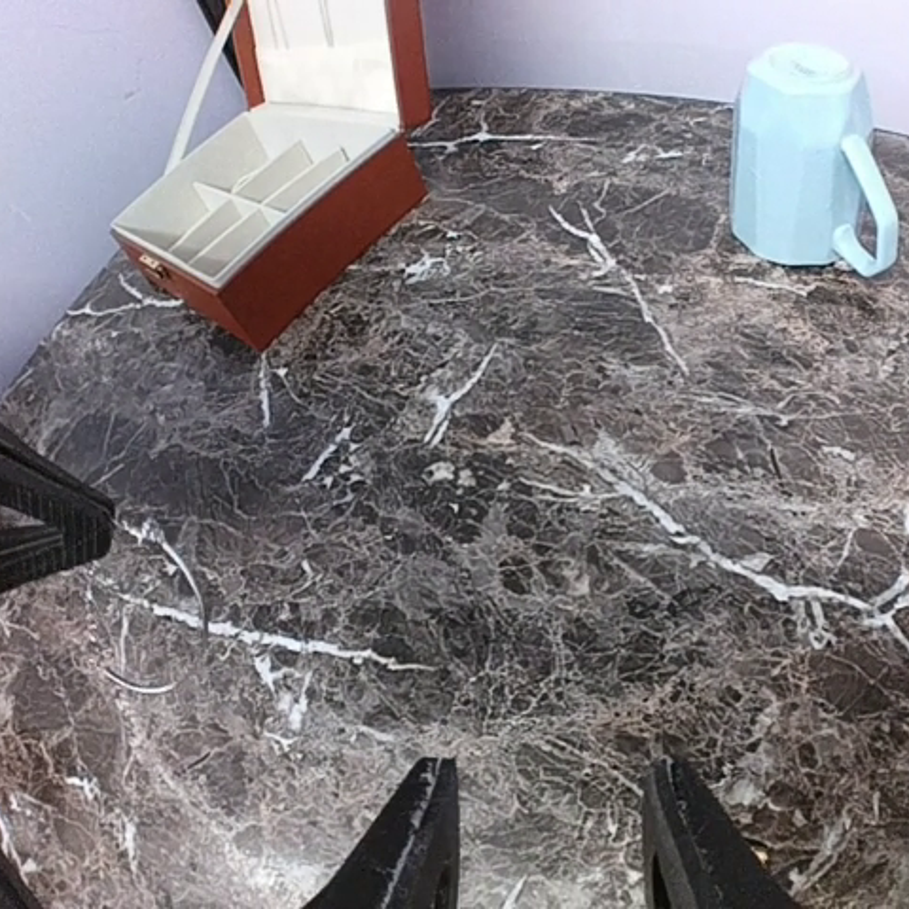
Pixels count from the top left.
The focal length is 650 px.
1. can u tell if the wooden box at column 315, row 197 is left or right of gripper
Left
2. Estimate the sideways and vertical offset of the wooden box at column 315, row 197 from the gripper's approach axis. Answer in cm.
15.2 centimetres left; 7.4 centimetres up
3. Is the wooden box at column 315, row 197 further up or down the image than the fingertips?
Up
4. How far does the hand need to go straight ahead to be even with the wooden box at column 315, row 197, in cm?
Roughly 34.9 centimetres
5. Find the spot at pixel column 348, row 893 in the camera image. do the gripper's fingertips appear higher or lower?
Higher
